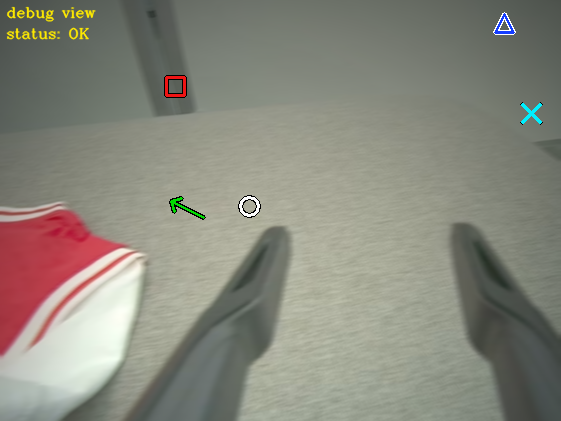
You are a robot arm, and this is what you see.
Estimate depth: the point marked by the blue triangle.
0.761 m
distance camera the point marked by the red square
0.781 m
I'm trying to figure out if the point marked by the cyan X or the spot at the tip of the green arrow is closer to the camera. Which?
the spot at the tip of the green arrow
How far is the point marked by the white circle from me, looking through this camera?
0.308 m
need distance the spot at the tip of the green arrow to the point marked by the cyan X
0.928 m
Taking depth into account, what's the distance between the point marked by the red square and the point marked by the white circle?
0.549 m
